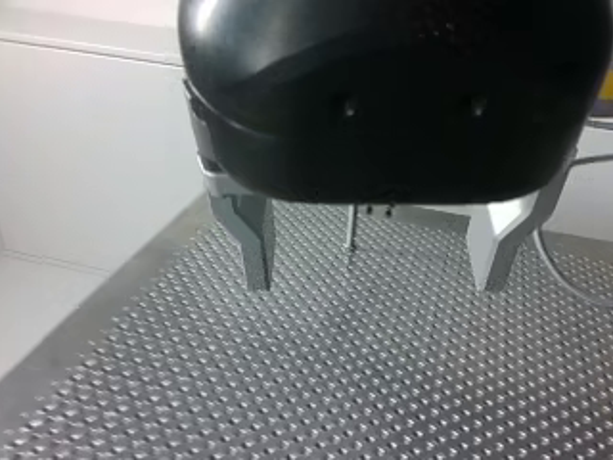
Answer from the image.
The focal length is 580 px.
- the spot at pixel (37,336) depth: 166 centimetres.
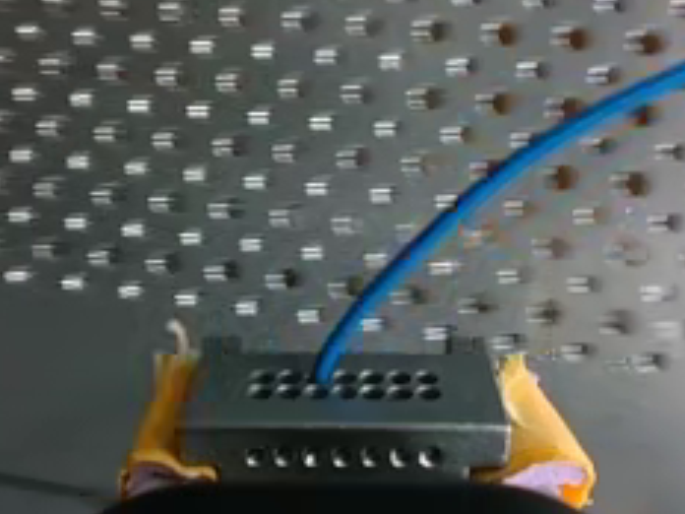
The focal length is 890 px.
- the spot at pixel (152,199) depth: 28 centimetres.
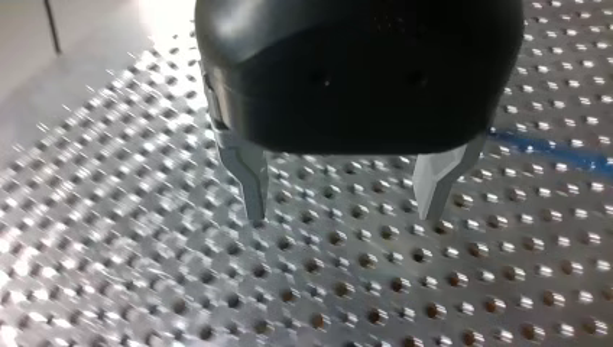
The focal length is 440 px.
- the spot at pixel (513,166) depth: 25 centimetres.
